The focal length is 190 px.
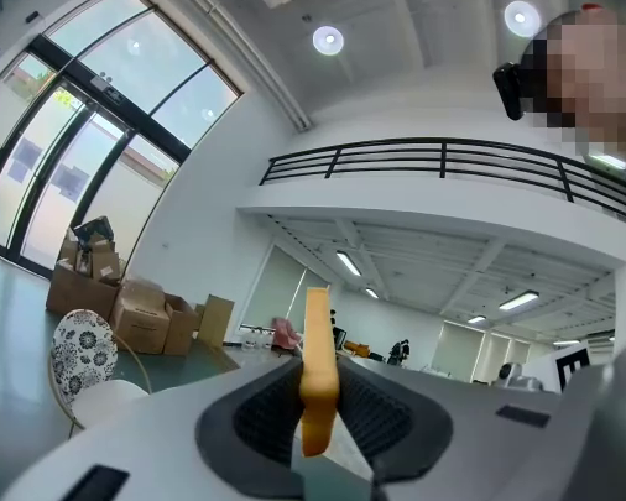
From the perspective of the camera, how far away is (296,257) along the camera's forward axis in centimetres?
490.0

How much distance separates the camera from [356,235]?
9.594ft

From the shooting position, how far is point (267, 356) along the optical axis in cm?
369.5

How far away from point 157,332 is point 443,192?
322.8 cm

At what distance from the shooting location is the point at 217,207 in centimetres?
298.5

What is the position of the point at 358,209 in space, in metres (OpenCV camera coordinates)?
(0.482, -0.442, 1.962)

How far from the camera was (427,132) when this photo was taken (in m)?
2.31

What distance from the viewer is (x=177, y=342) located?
174.4 cm

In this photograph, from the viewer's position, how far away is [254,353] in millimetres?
3591

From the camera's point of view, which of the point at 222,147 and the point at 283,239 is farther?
the point at 283,239

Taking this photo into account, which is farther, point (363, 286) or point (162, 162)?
point (363, 286)

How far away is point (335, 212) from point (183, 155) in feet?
8.58

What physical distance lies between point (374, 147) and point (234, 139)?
240.1cm

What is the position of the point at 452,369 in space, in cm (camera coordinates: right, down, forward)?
(449.7, 371.4, 443.8)

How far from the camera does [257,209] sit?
2990 mm

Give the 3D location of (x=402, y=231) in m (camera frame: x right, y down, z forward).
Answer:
(1.218, -0.267, 2.406)

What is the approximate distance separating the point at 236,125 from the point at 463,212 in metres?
3.70

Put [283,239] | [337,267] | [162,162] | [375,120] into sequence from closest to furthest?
[162,162] → [375,120] → [283,239] → [337,267]

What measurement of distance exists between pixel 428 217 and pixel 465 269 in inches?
58.81

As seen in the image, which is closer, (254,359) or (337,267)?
(254,359)

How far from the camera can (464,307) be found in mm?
3933

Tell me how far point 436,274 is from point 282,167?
3521 millimetres

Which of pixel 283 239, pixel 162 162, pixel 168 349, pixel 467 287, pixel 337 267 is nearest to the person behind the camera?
pixel 168 349
